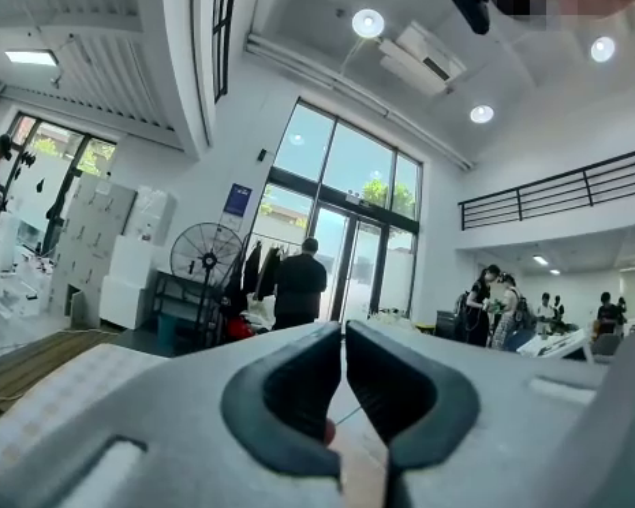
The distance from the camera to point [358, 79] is 11 ft.
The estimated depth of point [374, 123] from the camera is 12 ft.
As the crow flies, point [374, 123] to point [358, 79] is 4 ft.
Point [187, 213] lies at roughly 9 ft from the camera.
